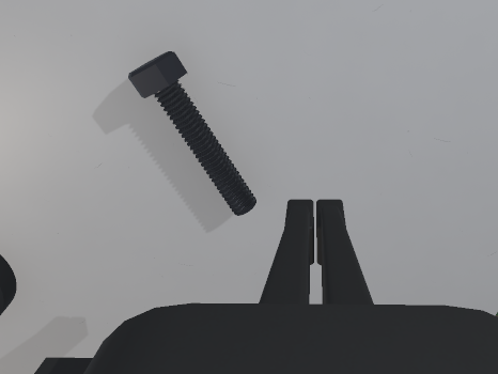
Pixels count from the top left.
Q1. gap between jaw tips and the bolt near (192,127) (centimetres)? No need to be exact. Reply in plain English.
A1. The gap between the jaw tips and the bolt near (192,127) is about 14 cm.

Q2. Move the jaws to point at the spot at (80,324): how far each way (centimetres)? No need to be exact. Reply in plain English.
A2. For the TCP to aim directly at the spot at (80,324), the required in-plane correction is 21 cm to the left and 20 cm down.

Q3. gripper has to go right for the spot at (172,136)?
A3. nope

Q4. How far in front of the tool tip does the spot at (80,324) sit along the approach axis, ignoring sideways offset (centimetres)? No need to be exact. Reply in plain English.
A4. The approach-axis offset between the TCP and the spot at (80,324) is 14 cm.

Q5. Teleop check — nudging the hand 19 cm forward, would it still be short of the spot at (172,136)?
A5. nope

